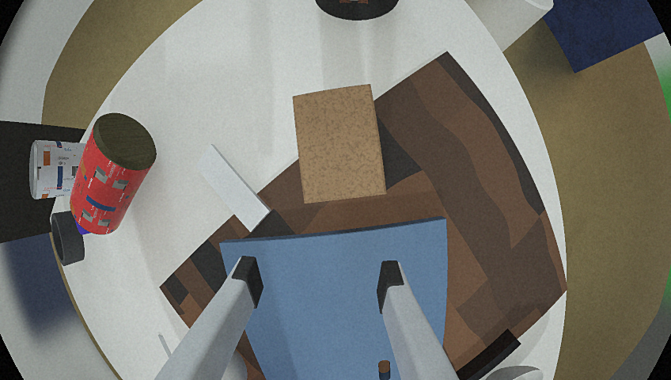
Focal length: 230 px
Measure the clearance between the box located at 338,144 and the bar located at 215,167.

4.9 cm

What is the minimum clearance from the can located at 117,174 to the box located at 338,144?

15.7 cm

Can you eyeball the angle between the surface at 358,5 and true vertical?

0°

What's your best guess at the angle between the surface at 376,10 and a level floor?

90°

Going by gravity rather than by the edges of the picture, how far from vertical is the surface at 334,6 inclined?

0°

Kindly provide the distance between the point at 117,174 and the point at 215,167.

9.1 cm

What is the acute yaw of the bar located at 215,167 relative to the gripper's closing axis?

44°

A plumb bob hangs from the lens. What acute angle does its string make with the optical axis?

7°

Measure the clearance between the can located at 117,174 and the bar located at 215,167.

5.0 cm

